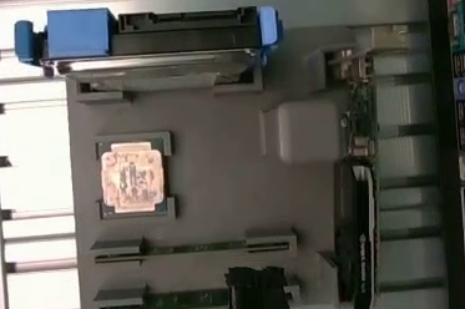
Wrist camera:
Point to the blue-framed hard drive, then give the depth in metres.
Answer:
(155, 41), 0.215 m
Find the silver processor chip. Give the pixel, then the depth in metres.
Answer:
(134, 177), 0.346 m
Find an upright dark expansion card and give the pixel.
Answer:
(357, 223)
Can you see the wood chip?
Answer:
No.
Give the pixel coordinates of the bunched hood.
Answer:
I can't spot any bunched hood.
